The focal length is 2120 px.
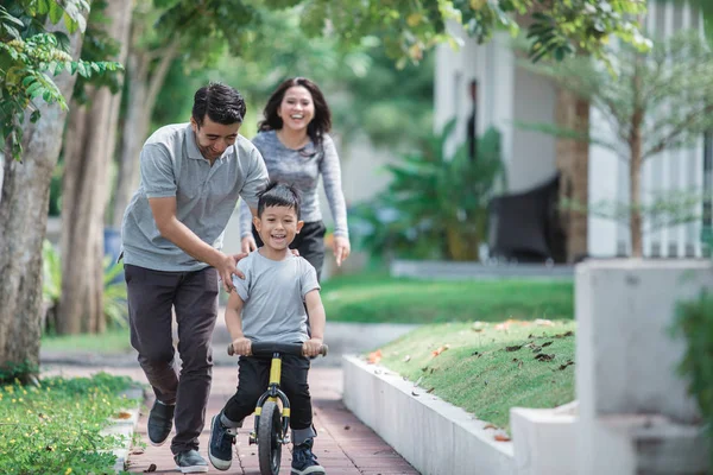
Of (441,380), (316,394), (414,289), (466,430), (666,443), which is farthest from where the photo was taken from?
(414,289)

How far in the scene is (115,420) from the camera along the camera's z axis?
1236cm

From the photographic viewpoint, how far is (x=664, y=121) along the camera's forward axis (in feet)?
86.1

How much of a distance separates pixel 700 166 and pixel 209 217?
19.3 m

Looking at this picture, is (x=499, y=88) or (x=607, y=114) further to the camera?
(x=499, y=88)

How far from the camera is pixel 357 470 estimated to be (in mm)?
10637

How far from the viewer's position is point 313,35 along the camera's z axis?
18518mm

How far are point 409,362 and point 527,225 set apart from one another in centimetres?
1948

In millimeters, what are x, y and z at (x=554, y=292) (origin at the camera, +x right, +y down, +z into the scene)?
(2337, 653, 25057)

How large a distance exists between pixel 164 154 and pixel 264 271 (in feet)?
2.35

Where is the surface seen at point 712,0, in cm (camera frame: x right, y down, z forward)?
(100, -66, 593)

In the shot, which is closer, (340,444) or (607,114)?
(340,444)

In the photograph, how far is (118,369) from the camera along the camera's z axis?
18.6 m

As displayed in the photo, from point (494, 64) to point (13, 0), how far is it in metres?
24.6

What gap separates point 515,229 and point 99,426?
70.8 ft

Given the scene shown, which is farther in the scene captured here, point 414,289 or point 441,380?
point 414,289

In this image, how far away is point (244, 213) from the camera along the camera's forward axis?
12.4 metres

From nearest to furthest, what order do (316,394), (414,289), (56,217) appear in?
(316,394) < (414,289) < (56,217)

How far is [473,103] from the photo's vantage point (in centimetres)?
3838

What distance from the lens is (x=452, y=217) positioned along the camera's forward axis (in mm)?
35036

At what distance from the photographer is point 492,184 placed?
113 feet

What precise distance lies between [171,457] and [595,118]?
62.1 feet

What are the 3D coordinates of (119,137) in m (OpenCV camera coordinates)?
(-4.48, -1.90, 40.05)
